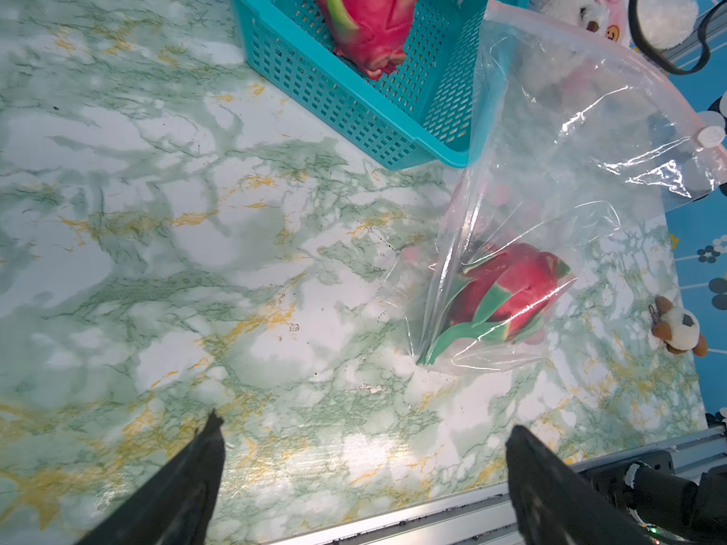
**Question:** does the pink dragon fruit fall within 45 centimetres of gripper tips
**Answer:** Yes.

